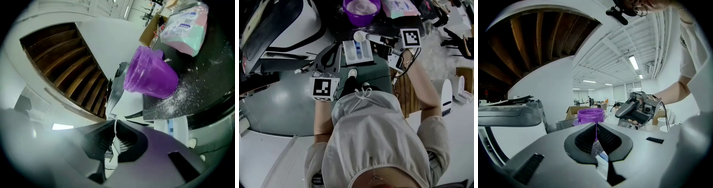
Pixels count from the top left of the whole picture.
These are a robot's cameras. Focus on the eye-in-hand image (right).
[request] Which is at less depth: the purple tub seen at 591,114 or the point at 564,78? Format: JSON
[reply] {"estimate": "purple tub seen at 591,114"}
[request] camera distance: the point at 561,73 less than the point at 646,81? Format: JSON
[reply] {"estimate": true}
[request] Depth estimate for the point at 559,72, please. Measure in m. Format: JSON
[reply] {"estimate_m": 1.31}
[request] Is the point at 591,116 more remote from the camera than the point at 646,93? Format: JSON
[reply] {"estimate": false}
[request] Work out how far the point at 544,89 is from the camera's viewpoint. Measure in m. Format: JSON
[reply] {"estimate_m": 1.07}
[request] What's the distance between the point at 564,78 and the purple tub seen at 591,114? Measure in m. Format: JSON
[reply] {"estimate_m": 1.57}
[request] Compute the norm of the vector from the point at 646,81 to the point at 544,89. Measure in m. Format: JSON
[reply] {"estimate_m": 6.08}
